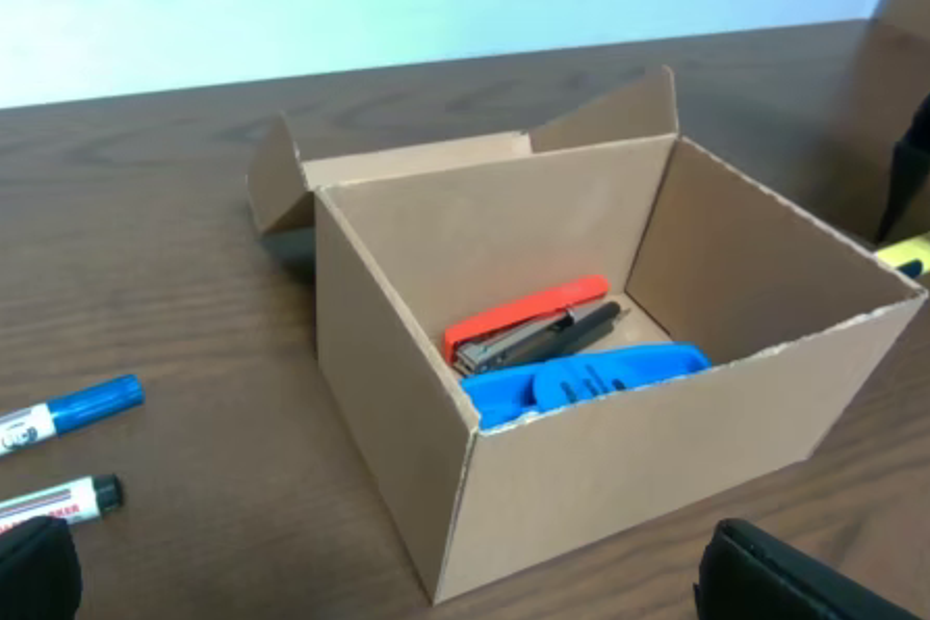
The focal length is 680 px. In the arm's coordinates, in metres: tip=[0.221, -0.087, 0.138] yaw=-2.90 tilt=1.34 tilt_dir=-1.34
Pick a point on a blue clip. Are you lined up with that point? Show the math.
Blue clip: at (537, 388)
Going straight down, the gripper lands: below the picture
Offset right in the picture ≈ 0.073 m
Offset up in the picture ≈ 0.153 m
Picture right, in the arm's axes = (cos(yaw), sin(yaw)) = (cos(-2.90), sin(-2.90)) = (-0.971, -0.239)
Picture up, in the arm's axes = (-sin(yaw), cos(yaw)) = (0.239, -0.971)
Move = offset right × picture right + offset up × picture up = 0.073 × (-0.971, -0.239) + 0.153 × (0.239, -0.971) = (-0.034, -0.166) m
Goal = tip + move = (0.221, -0.087) + (-0.034, -0.166) = (0.187, -0.253) m
Distance to move = √((-0.034)² + (-0.166)²) = 0.169 m
Lined up (within 0.02 m)? 0.169 ≥ 0.02, so no
